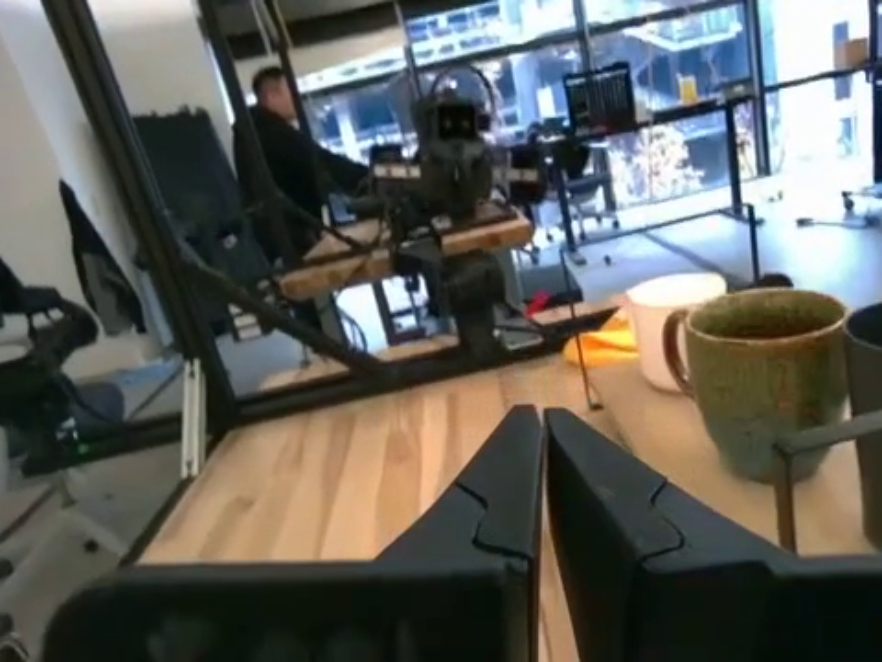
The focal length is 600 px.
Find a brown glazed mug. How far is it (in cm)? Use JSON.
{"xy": [770, 376], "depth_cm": 37.0}
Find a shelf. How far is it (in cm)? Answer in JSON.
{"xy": [831, 436], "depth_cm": 22.2}
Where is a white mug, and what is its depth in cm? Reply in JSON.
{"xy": [651, 350], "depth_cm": 54.9}
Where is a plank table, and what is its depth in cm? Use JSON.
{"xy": [355, 467], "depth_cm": 64.1}
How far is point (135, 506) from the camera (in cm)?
67.0
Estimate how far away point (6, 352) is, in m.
0.752
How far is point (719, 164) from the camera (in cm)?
432.8
